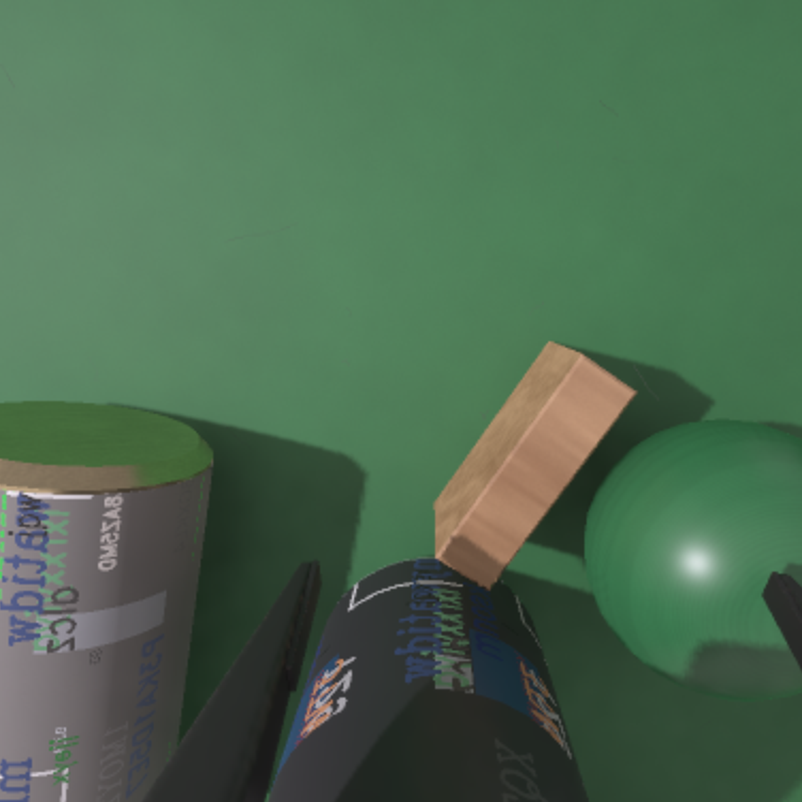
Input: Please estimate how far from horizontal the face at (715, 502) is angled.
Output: approx. 50°
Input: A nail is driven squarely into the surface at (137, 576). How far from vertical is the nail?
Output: approx. 53°
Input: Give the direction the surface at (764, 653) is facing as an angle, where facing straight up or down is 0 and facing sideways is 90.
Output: approx. 16°
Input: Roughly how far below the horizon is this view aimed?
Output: approx. 80°
